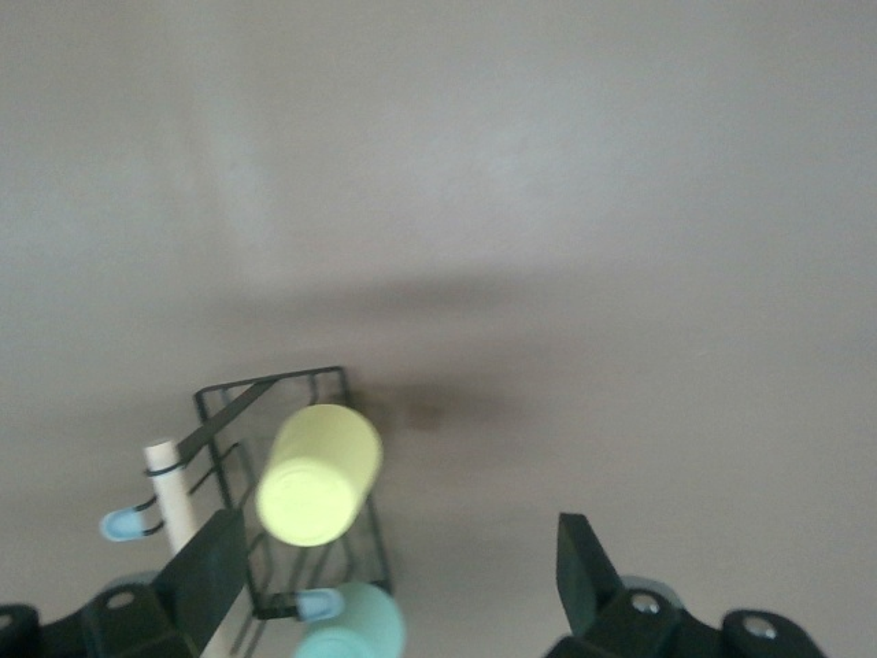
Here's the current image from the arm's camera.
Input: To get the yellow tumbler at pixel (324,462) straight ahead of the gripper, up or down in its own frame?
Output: Down
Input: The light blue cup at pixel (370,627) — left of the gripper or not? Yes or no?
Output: Yes
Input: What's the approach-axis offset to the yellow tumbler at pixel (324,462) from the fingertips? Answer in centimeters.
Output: About 13.9 centimeters
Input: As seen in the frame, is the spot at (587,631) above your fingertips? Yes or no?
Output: No
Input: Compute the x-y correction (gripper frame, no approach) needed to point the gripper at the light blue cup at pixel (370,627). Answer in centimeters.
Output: 3.9 centimeters to the left and 17.8 centimeters down
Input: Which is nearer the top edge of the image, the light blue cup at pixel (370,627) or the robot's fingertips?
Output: The robot's fingertips
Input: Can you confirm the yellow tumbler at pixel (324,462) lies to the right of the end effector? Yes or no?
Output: No
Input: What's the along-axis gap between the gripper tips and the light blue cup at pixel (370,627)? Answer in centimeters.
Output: About 19.8 centimeters
